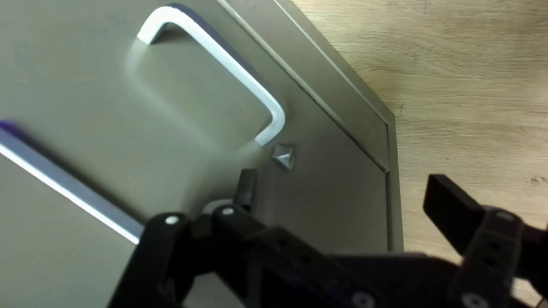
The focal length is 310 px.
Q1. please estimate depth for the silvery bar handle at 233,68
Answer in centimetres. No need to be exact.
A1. 18 cm.

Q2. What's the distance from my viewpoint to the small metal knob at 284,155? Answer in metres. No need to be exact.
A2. 0.21 m.

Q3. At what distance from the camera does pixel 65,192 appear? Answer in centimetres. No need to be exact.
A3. 11 cm.

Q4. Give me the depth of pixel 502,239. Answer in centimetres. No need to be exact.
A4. 9 cm.

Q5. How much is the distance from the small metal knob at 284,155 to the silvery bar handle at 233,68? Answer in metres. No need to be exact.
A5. 0.07 m.

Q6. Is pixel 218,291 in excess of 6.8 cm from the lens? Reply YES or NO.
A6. YES.

